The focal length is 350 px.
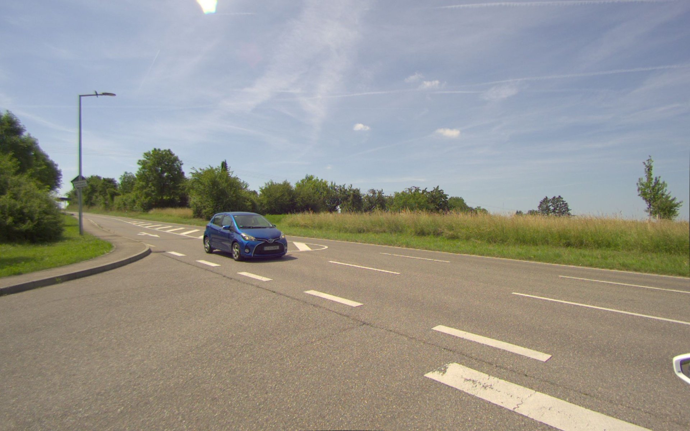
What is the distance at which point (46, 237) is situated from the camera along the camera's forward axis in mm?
15278

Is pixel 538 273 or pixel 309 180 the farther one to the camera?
pixel 309 180

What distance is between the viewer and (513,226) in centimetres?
1524

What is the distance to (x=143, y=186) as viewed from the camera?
65459 mm

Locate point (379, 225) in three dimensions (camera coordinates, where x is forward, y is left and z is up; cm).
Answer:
(2072, -188, -39)

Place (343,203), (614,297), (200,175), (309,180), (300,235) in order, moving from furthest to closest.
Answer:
(343,203) > (309,180) > (200,175) > (300,235) > (614,297)

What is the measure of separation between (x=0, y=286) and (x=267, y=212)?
1218 inches

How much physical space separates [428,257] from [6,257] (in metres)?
12.1

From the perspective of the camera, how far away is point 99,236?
17174mm

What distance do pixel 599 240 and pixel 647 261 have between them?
87.2 inches

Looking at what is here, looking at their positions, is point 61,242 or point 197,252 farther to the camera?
point 61,242

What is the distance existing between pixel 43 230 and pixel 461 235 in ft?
60.4

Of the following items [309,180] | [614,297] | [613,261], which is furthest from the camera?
[309,180]

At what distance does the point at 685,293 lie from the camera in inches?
267

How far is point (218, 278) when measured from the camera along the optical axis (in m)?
8.12

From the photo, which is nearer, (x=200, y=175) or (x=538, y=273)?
(x=538, y=273)

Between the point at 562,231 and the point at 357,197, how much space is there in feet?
139

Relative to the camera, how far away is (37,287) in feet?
21.7

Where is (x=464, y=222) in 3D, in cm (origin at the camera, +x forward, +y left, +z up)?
(1708, -565, -22)

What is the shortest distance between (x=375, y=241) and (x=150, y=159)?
5915cm

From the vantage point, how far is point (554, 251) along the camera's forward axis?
12714 mm

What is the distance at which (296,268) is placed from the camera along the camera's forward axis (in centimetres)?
956

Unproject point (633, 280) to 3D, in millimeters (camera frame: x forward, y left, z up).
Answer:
(8146, -6589, -1385)
